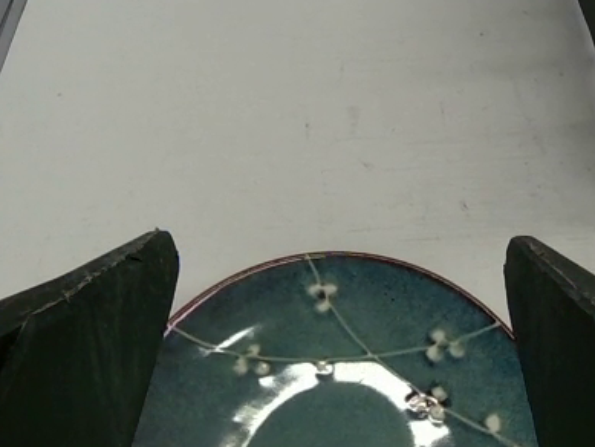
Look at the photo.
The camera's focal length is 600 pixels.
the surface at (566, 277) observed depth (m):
0.105
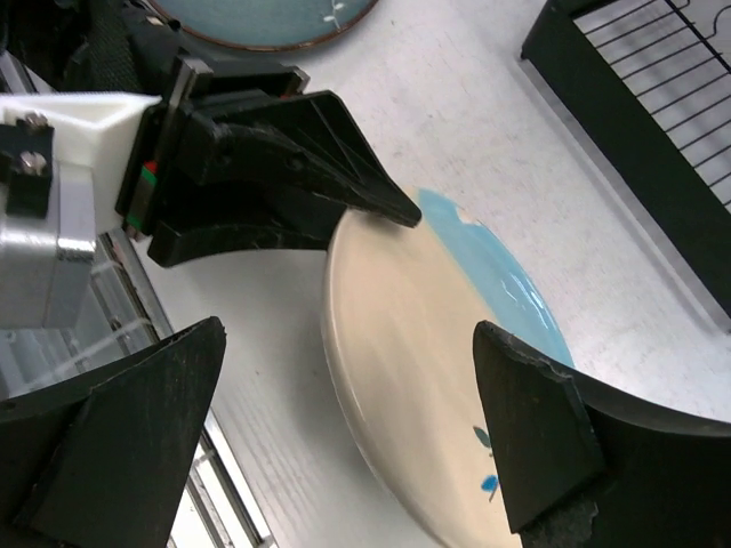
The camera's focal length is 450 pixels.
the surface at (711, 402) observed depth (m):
0.316
